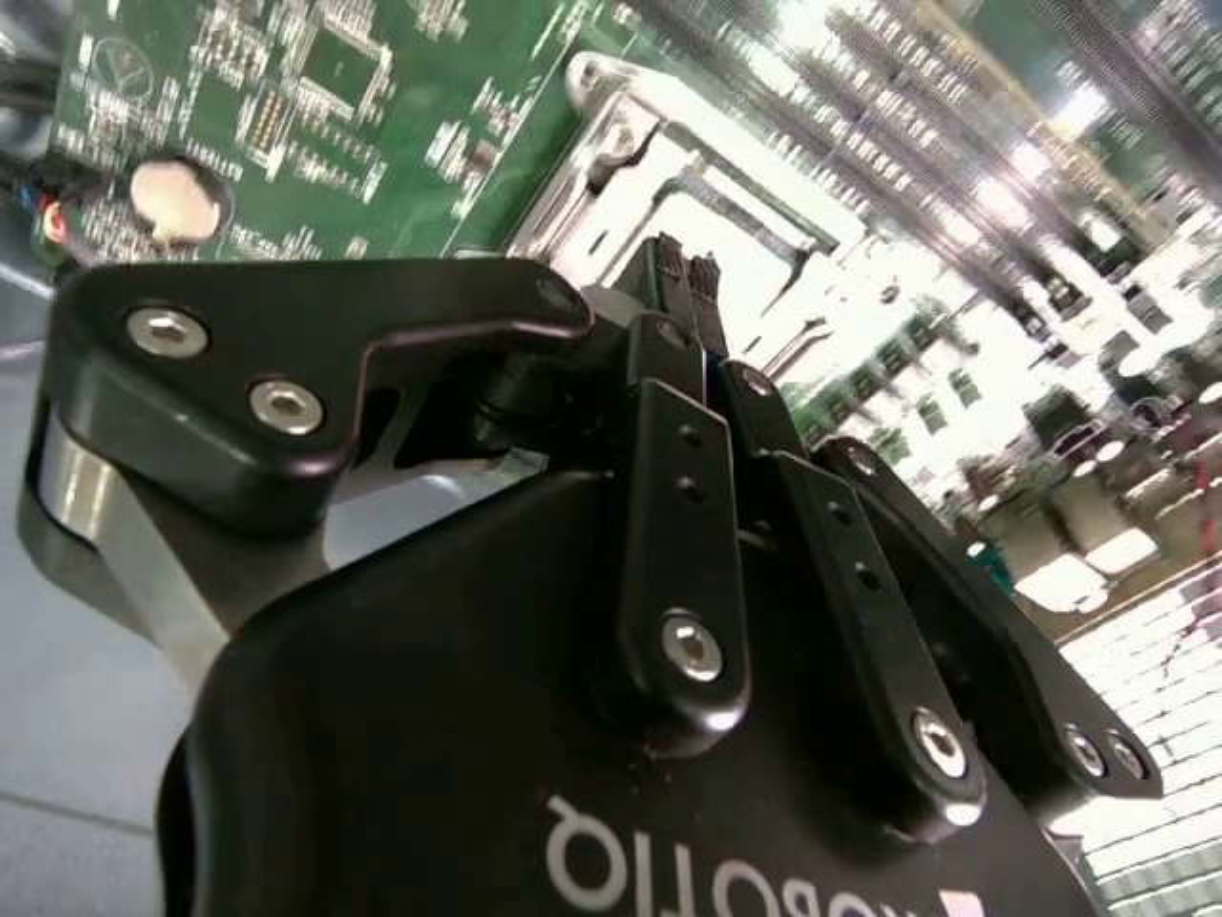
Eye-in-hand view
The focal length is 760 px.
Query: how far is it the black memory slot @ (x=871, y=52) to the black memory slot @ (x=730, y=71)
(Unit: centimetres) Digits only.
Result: 2.9
